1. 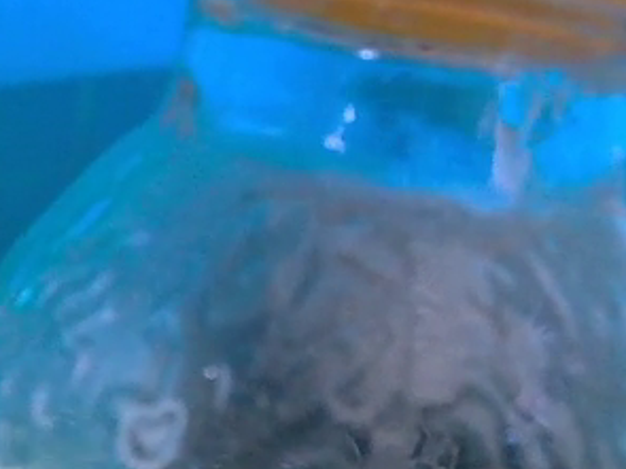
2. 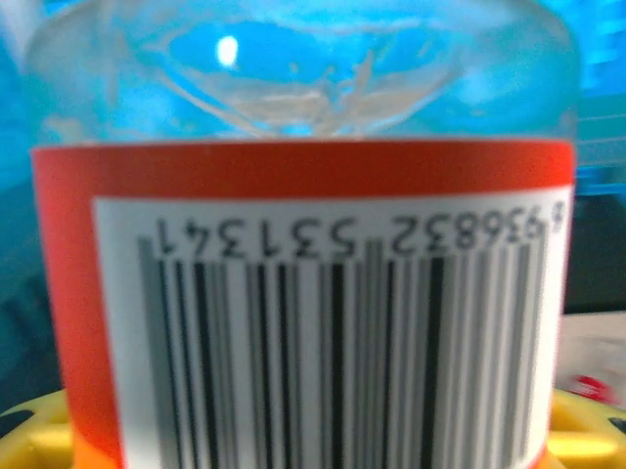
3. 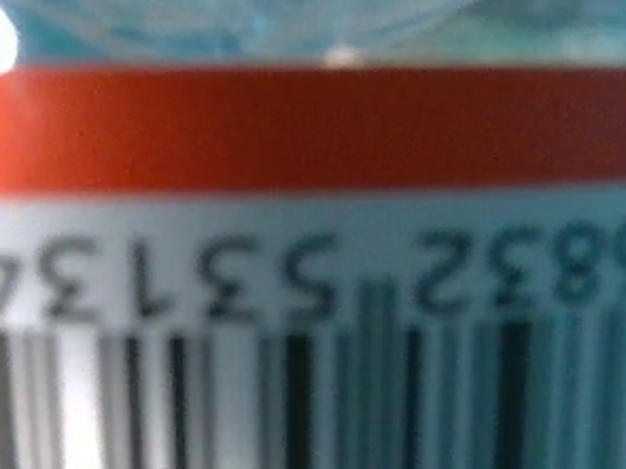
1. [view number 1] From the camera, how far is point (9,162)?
Estimated at 24.2 cm.
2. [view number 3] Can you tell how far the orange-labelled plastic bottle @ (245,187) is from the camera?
It's 4.7 cm away.
